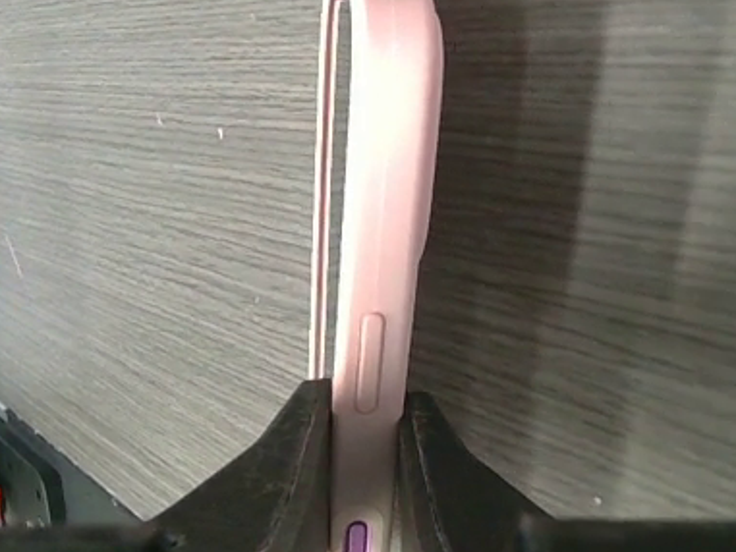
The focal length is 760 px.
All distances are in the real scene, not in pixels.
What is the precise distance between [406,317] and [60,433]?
1.049ft

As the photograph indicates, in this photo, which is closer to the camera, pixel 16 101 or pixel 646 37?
pixel 646 37

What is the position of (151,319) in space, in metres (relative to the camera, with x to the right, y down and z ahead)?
(-0.079, 0.016, 0.278)

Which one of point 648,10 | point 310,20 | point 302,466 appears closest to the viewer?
point 302,466

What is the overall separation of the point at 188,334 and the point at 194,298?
0.052 feet

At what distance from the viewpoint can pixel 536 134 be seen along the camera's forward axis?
0.146m

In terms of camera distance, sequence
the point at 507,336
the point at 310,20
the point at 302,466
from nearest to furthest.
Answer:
the point at 302,466, the point at 507,336, the point at 310,20

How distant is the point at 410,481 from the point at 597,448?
71mm

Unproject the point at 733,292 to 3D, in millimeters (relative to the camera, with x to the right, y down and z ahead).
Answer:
(61, 3, 125)

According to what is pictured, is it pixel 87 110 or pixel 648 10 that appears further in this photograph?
pixel 87 110

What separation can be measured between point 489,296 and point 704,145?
0.055m

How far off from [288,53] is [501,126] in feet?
0.221

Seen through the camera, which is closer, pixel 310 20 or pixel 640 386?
pixel 640 386

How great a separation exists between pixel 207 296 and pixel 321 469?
148 millimetres

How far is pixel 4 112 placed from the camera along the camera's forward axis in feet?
1.106

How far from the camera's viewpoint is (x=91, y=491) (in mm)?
363

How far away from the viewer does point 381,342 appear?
0.364 feet

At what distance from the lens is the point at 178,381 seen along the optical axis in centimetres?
27.3

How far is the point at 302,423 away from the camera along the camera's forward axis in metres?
0.114

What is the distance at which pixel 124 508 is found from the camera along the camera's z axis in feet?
1.110

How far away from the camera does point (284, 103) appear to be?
19.8 cm

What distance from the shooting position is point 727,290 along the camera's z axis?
0.410ft

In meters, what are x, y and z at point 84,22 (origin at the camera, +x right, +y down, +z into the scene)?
(-0.098, -0.088, 0.266)
